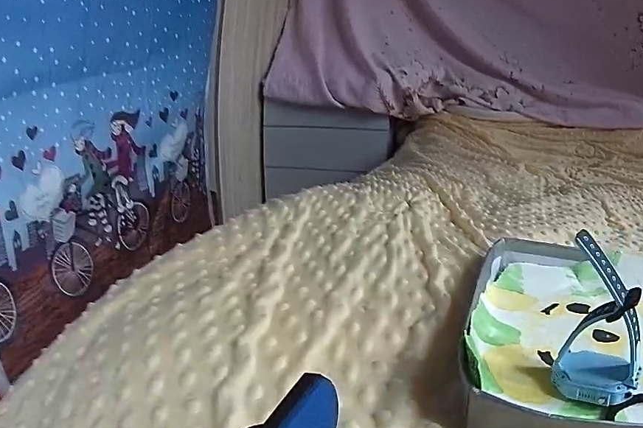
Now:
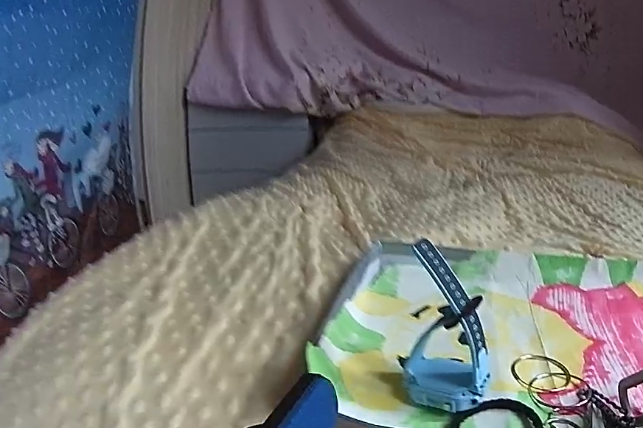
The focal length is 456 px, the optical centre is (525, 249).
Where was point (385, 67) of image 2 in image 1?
[467, 73]
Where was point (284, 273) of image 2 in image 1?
[404, 264]
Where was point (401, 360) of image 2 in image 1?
[543, 355]
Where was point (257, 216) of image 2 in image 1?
[363, 208]
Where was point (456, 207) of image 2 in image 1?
[560, 211]
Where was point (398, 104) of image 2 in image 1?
[482, 110]
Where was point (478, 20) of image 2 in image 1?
[558, 32]
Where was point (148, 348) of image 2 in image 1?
[262, 331]
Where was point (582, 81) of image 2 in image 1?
out of view
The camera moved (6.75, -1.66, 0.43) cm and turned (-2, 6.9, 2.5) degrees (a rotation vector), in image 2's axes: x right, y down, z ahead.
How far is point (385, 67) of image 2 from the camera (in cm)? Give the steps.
Same point in image 1: (467, 73)
Lens distortion: too large to triangulate
Estimated depth ≈ 121.3 cm
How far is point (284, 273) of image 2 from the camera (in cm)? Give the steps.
Same point in image 1: (404, 264)
Lens distortion: too large to triangulate
Estimated depth ≈ 38.0 cm
